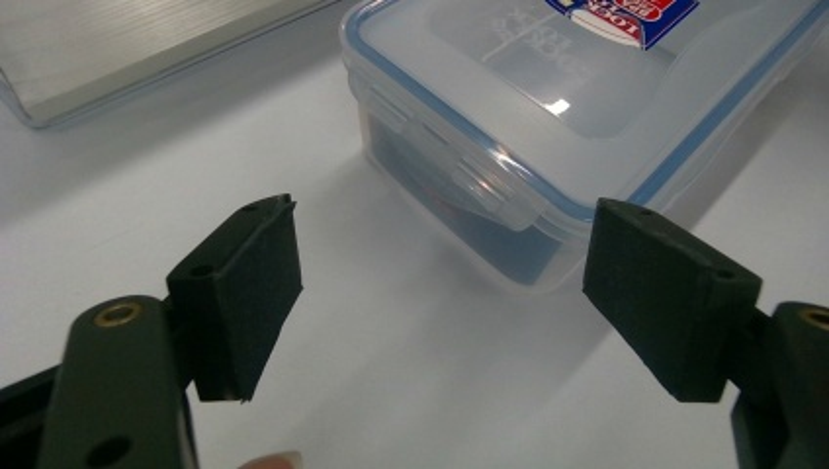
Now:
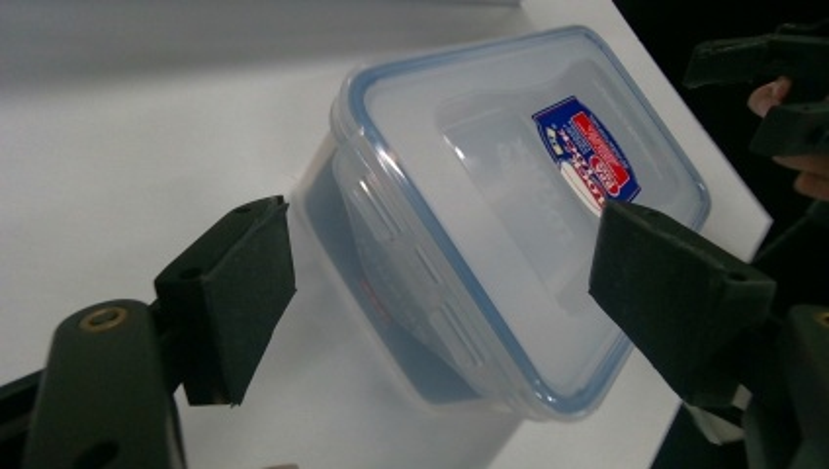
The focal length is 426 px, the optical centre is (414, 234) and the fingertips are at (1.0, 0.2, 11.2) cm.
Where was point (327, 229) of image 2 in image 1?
[387, 158]
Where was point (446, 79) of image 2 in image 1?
out of view
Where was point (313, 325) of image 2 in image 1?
[396, 238]
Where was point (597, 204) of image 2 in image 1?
[625, 34]
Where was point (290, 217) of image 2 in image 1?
[366, 167]
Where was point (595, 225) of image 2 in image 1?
[625, 54]
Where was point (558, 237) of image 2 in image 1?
[574, 76]
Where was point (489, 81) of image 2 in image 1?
out of view
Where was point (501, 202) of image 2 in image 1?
[498, 60]
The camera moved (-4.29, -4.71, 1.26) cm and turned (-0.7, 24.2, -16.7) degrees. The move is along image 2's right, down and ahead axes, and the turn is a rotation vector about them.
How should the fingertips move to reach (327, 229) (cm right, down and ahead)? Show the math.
In image 1: (387, 158)
Lens distortion: small
Corrected for the turn = (387, 158) rotated by (0.7, -24.2, 16.7) degrees = (220, 110)
Disparity in y = 110 - 229 = -119 px
Pixels from centre = 110 - 234 = -124 px
Depth = (focal length · move down - pixels from centre · move ahead) / disparity = (426 · (-4.71) - (-124) · 1.26) / (-119) = (-2006.46 - (-156.24)) / (-119) = -1850.22 / (-119) = 15.5 cm
Right of the camera = (x - centre x) · depth / focal length = (327 - 414) · 15.5 / 426 = -3.2 cm
Down from the camera = (y - centre y) · depth / focal length = (229 - 234) · 15.5 / 426 = -0.2 cm
From the fingertips = (right, down, depth) - fingertips = (-3.2, -0.2, 15.5) - (1.0, 0.2, 11.2) = (-4.2, -0.4, 4.3) cm
Between the fingers? no
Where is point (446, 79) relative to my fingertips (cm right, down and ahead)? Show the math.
In image 1: out of view, so can't triangulate
Estimated depth ≈ 14.0 cm
Right of the camera = (x - centre x) · depth / focal length = (446 - 414) · 14.0 / 426 = 1.1 cm
Down from the camera = (y - centre y) · depth / focal length = (79 - 234) · 14.0 / 426 = -5.1 cm
From the fingertips = (right, down, depth) - fingertips = (1.1, -5.1, 14.0) - (1.0, 0.2, 11.2) = (0.1, -5.3, 2.8) cm
Between the fingers? no
